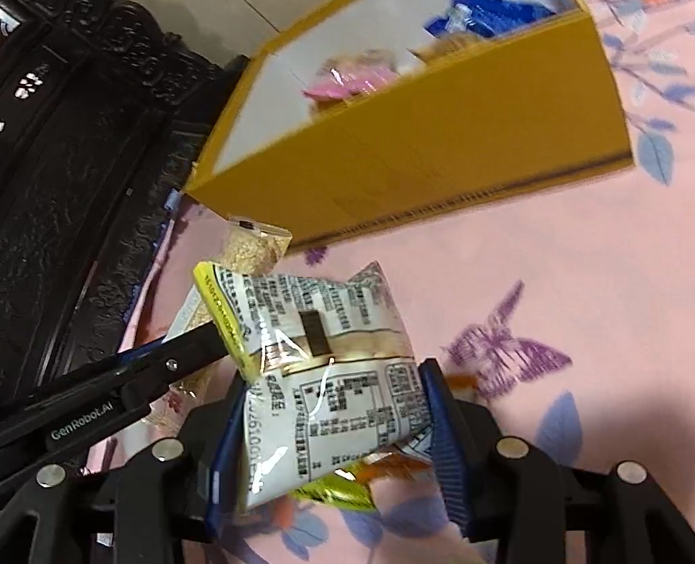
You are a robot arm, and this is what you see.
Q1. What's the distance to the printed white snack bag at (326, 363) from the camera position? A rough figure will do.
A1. 108 millimetres

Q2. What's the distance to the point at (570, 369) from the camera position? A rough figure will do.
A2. 197 millimetres

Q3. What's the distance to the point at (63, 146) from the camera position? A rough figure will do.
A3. 464 millimetres

